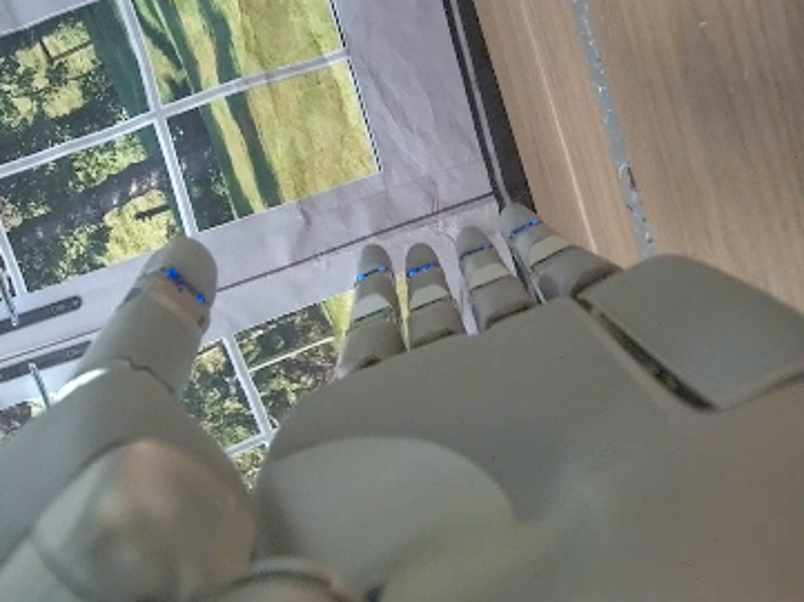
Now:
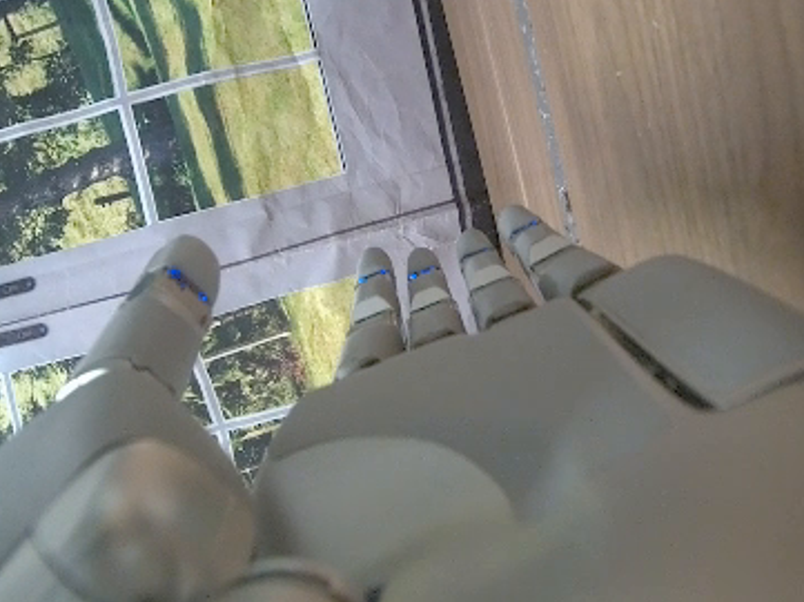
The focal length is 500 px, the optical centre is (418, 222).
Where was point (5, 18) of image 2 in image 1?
[41, 42]
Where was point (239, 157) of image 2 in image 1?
[274, 162]
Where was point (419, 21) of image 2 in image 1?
[448, 11]
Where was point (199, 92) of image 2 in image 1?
[231, 100]
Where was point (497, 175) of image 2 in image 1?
[540, 162]
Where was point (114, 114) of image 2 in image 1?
[150, 128]
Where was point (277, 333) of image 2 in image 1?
[320, 339]
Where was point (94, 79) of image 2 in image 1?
[129, 95]
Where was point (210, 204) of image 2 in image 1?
[248, 211]
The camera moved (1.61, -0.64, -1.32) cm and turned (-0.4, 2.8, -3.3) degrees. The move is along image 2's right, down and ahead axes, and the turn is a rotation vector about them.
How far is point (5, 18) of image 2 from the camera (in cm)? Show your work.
Same point in image 1: (41, 42)
Lens distortion: small, but non-square pixels can throw off triangulation
Depth ≈ 48.7 cm
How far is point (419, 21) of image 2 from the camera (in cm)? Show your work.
Same point in image 1: (448, 11)
Lens distortion: small, but non-square pixels can throw off triangulation
Depth ≈ 53.0 cm
